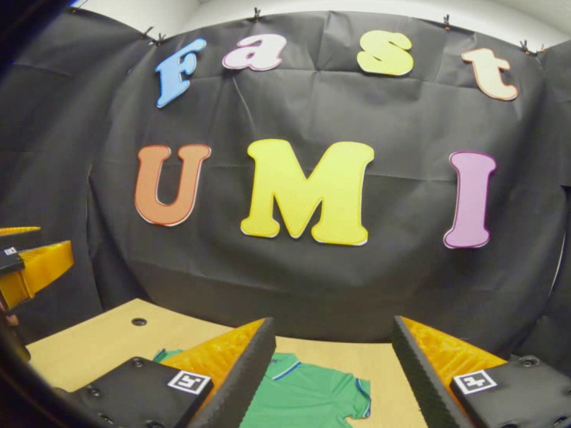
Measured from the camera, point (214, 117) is 73.3 cm away.
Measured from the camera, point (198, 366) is 8.5 cm away.
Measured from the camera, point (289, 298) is 67.6 cm away.
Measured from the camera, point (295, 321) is 68.1 cm away.
